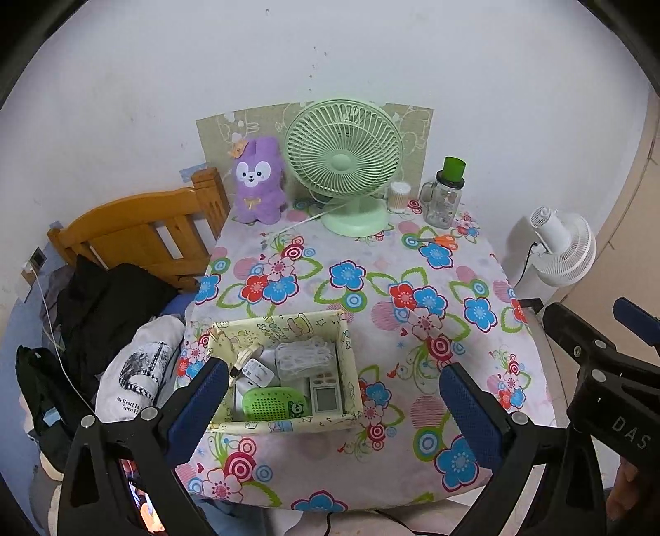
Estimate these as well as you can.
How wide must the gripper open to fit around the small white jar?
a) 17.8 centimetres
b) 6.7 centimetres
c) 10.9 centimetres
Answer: b
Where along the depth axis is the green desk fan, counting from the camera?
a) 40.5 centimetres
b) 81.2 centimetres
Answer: a
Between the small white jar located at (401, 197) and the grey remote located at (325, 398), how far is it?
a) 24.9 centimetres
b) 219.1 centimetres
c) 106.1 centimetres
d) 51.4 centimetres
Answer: d
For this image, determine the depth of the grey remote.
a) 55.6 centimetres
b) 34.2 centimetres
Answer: b
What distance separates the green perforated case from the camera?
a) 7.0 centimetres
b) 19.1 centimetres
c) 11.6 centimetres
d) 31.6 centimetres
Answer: d
